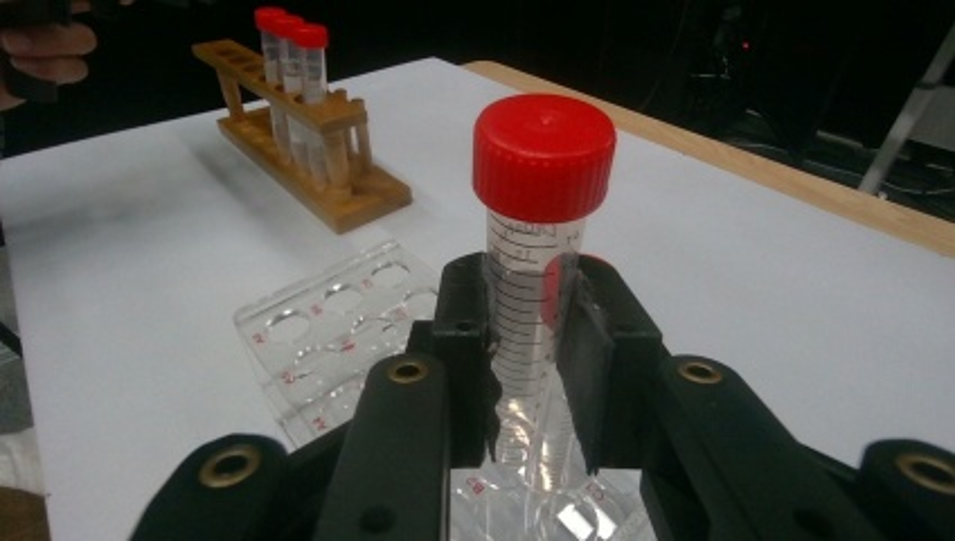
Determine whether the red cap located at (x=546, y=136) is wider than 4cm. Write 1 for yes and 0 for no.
0
